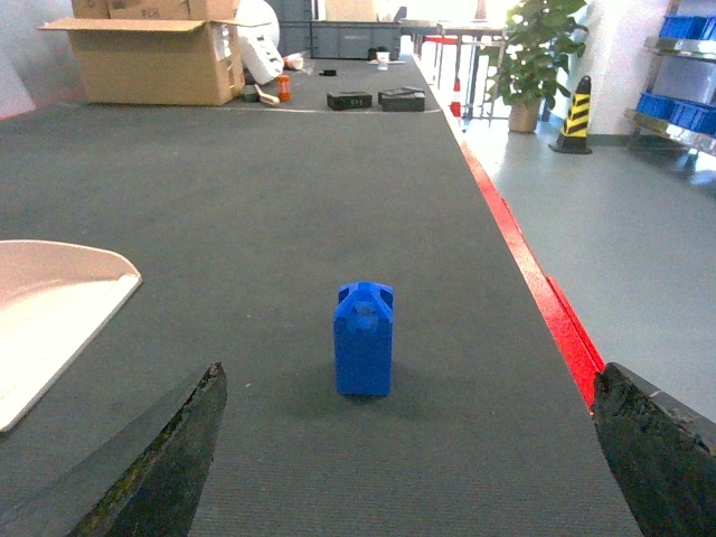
### Compute the depth of point (x=320, y=417) in camera coordinates. Tell me briefly.
I'd estimate 356 mm.

### Next, the distance between point (x=422, y=434) and point (x=552, y=429). Tell me briefly.
Estimated: 103 mm.

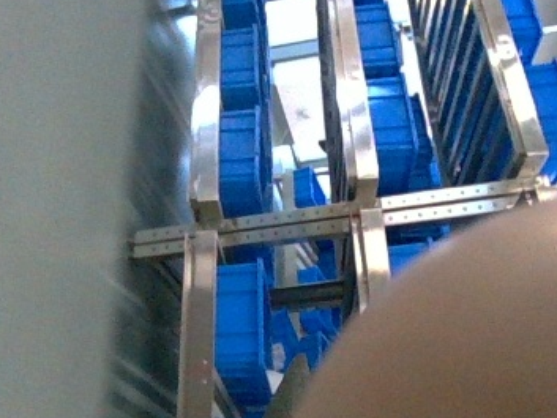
### Compute the depth of point (x=549, y=248) in camera coordinates. Tell me briefly.
I'd estimate 67 mm.

### Next, the distance between point (x=456, y=352) and point (x=401, y=363). Tell me briefly.
Estimated: 6 mm.

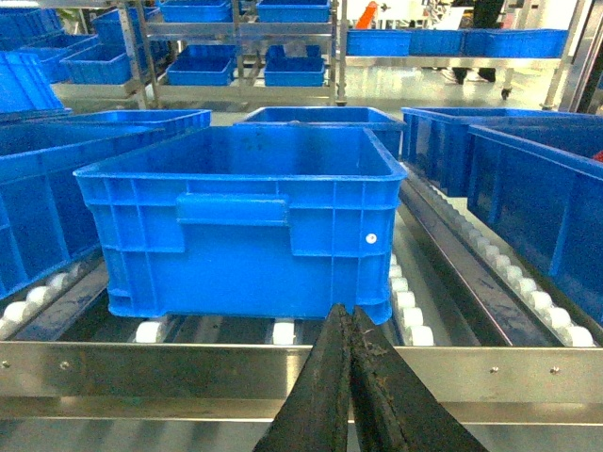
### Compute the depth of point (x=319, y=192) in camera coordinates. Tell me briefly.
I'd estimate 344 mm.

### Next, the distance between point (x=562, y=202) and point (x=5, y=371). Tell me briefly.
Estimated: 651 mm.

